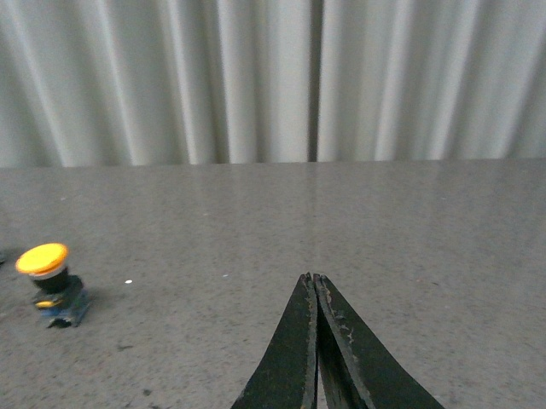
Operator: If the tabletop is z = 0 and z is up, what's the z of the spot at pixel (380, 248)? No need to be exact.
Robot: 0 inches
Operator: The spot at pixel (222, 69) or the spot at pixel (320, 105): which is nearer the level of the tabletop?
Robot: The spot at pixel (320, 105)
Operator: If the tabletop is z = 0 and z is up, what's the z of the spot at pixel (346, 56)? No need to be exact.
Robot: 8 inches
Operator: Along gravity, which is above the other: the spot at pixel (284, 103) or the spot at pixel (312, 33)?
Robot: The spot at pixel (312, 33)
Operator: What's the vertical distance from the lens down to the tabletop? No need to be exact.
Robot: 10 inches
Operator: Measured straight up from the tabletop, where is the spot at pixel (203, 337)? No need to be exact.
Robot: 0 inches
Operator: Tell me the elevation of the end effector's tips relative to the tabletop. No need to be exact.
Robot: 7 inches
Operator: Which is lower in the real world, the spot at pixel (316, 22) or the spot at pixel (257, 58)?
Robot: The spot at pixel (257, 58)
